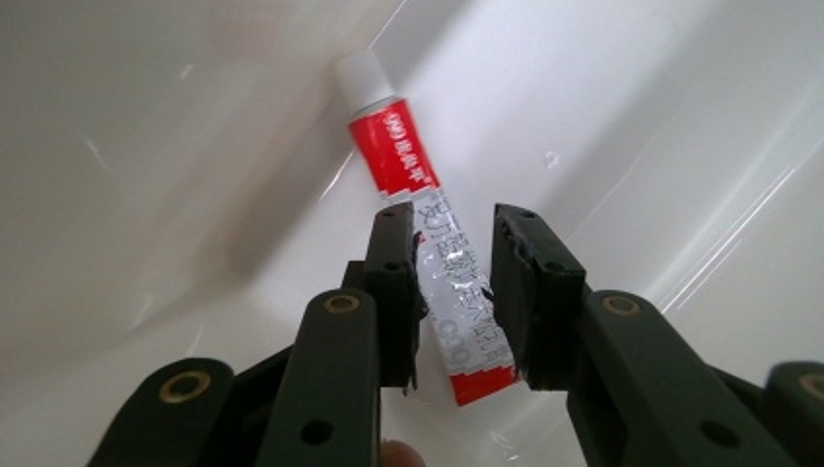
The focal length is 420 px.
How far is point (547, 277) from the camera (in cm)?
7.7
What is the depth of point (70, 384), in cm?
16.8
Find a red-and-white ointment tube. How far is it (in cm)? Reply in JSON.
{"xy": [455, 323], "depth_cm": 13.9}
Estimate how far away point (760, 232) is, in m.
0.158
